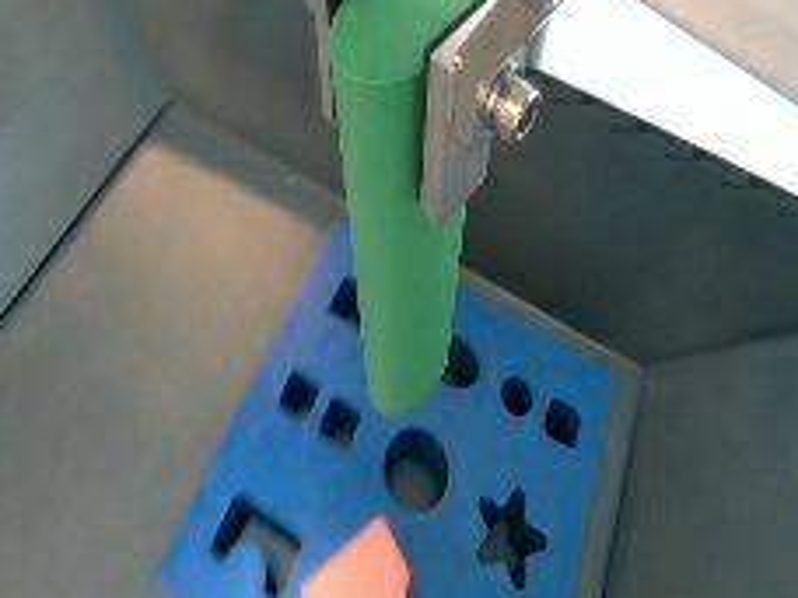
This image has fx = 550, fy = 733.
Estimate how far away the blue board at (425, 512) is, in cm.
33.5
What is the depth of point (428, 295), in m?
0.180
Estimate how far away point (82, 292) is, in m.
0.466
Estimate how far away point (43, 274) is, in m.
0.473
